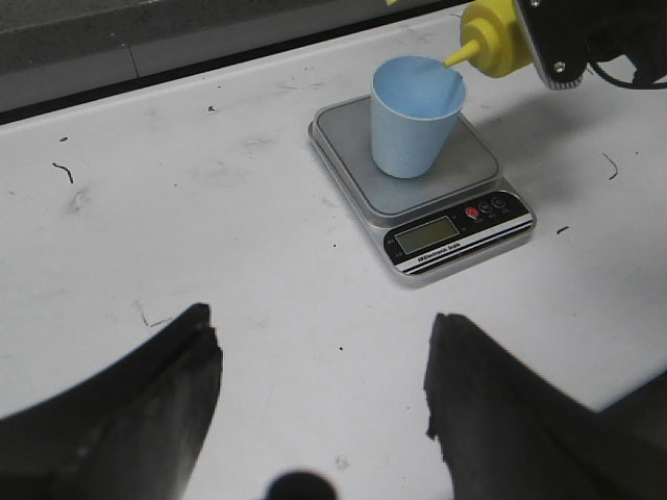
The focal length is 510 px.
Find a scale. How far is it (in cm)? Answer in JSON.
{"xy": [443, 221], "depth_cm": 44.9}
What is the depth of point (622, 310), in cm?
43.1
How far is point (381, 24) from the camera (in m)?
0.658
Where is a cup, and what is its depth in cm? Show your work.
Position in the image: (418, 94)
Opposite edges: (418, 56), (418, 175)
Size in pixels = 175 − 56 = 119 px
Actual size ≈ 9.9 cm
Distance = focal length × actual size / size in pixels = 510 × 9.9 / 119 = 42.4 cm
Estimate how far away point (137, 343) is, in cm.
39.3
